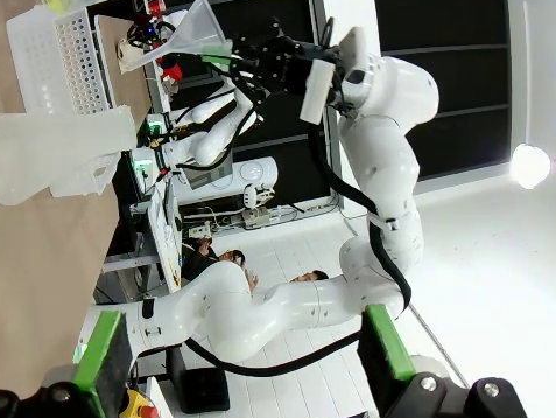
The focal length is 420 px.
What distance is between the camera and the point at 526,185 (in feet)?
9.522

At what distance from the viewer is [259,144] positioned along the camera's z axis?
15.954 feet

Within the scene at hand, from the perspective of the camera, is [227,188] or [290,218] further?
[290,218]

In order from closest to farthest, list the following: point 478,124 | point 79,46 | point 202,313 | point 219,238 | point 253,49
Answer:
point 253,49 < point 79,46 < point 202,313 < point 219,238 < point 478,124

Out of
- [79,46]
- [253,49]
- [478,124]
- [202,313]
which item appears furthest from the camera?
[478,124]

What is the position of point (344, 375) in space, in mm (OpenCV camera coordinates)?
(538, 1306, 3131)

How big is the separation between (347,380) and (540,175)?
7.035ft

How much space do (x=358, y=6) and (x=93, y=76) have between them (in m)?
4.358

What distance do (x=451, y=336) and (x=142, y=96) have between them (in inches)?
125.07

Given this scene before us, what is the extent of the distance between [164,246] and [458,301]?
3000mm

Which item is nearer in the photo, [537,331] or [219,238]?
[537,331]

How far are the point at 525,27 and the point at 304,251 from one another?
14.455 ft

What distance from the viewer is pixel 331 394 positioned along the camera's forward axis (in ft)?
9.753

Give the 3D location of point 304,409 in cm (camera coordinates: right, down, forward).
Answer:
(21.6, 146.8, 286.7)

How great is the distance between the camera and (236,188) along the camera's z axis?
12.073 feet

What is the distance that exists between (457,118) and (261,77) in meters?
5.578

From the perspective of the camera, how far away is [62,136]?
0.379 m

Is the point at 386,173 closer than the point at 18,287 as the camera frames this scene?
No

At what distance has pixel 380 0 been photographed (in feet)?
14.795

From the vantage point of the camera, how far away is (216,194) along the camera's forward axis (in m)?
3.727

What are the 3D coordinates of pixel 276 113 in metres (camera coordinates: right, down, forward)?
(-0.006, -1.087, 4.754)

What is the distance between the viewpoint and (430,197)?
18.230ft

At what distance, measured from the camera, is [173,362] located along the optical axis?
277.5 cm
